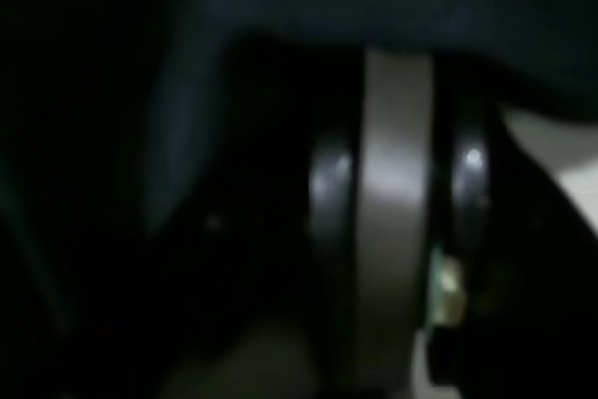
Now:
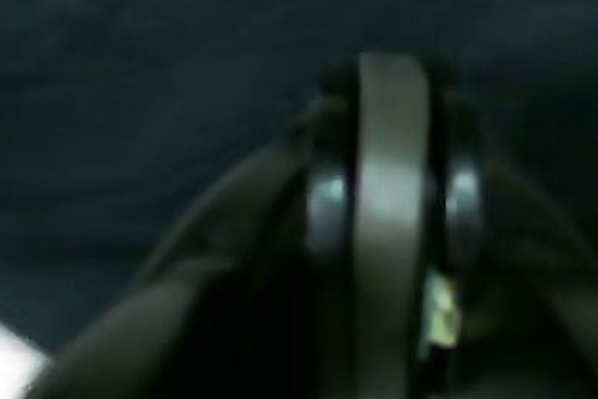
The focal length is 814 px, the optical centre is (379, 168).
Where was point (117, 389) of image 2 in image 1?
on the gripper
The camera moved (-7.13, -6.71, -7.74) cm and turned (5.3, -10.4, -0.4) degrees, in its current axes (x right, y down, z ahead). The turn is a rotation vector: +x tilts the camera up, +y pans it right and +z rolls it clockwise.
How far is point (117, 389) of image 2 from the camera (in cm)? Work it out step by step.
In image 1: it moves with the camera, so can't triangulate
Depth by eye ≈ 6.7 cm
